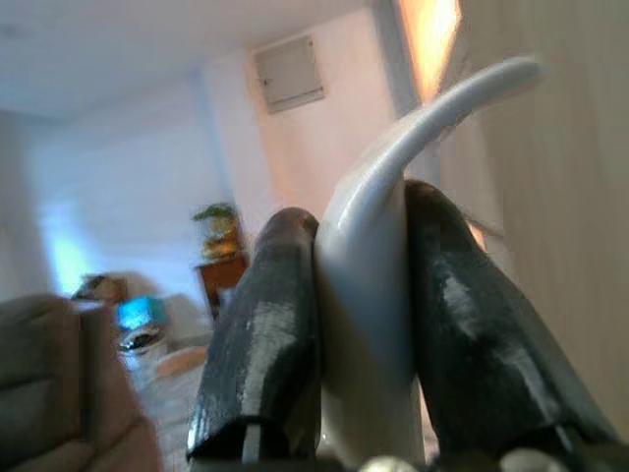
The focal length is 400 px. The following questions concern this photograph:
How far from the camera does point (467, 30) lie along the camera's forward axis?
2.605 feet

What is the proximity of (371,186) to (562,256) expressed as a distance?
0.864 metres

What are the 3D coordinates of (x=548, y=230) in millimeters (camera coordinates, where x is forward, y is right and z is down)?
(780, 468, 1)

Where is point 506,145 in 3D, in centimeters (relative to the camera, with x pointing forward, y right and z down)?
(78.7, 38.7, -16.9)

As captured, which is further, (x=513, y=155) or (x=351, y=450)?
(x=513, y=155)

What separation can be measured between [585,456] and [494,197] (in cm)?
81.8

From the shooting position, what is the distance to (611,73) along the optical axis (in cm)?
74.6

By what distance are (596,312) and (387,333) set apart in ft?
2.982

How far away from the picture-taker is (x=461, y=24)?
0.796 meters

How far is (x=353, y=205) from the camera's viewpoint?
6.8cm

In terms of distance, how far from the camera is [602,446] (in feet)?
0.261

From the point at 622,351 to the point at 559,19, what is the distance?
660mm

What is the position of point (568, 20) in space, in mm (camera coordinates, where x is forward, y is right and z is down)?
(754, 489, -400)

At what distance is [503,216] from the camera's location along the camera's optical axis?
80.1 centimetres

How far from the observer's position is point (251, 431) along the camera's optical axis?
0.273 ft

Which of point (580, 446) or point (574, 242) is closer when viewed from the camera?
point (580, 446)

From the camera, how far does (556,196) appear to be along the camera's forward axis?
77.2cm

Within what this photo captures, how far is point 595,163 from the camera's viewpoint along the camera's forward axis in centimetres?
75.4

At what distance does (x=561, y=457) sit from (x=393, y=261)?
51 millimetres

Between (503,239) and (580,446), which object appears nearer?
(580,446)

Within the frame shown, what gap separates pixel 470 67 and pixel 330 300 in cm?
86.7
